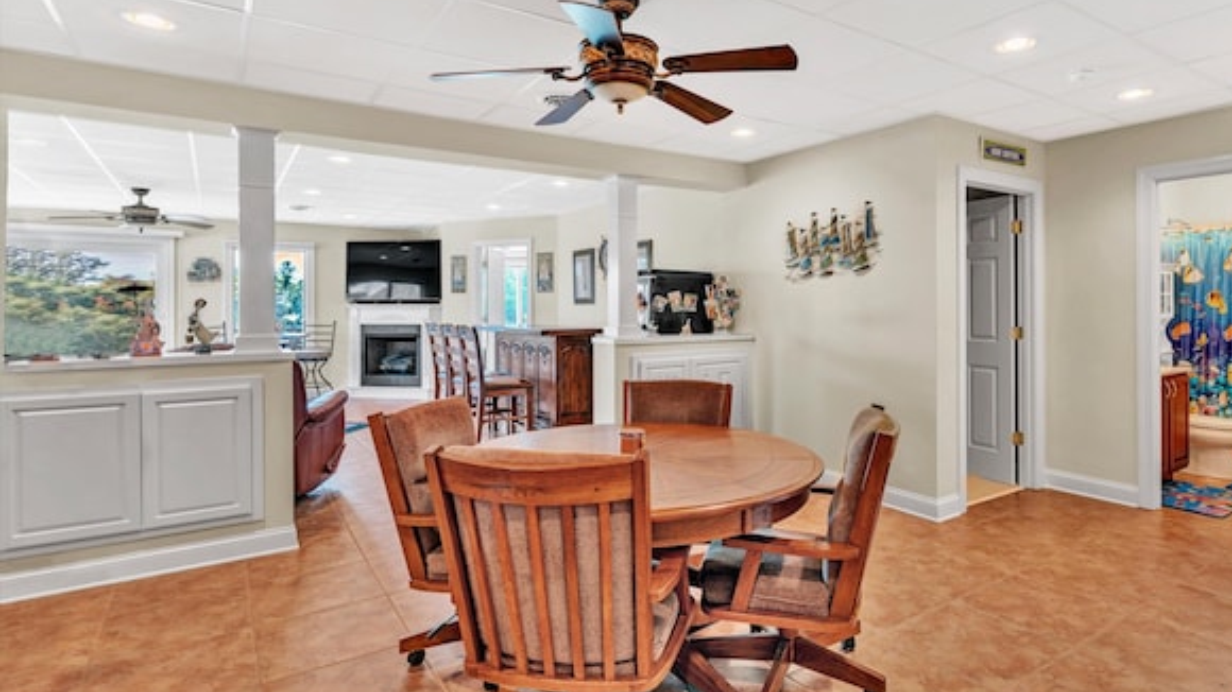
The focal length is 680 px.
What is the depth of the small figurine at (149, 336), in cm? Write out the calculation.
Opposite edges: (147, 309), (147, 357)
True span: about 24.1 cm
Span in the image = 357 - 309 = 48 px
Depth = focal length * true span / span in the image = 680 * 24.1 / 48 = 341.4 cm
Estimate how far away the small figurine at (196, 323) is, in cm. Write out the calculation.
Opposite edges: (203, 298), (199, 352)
True span: about 31.9 cm
Span in the image = sqrt((203 - 199)^2 + (352 - 298)^2) = 54 px
Depth = focal length * true span / span in the image = 680 * 31.9 / 54 = 401.7 cm
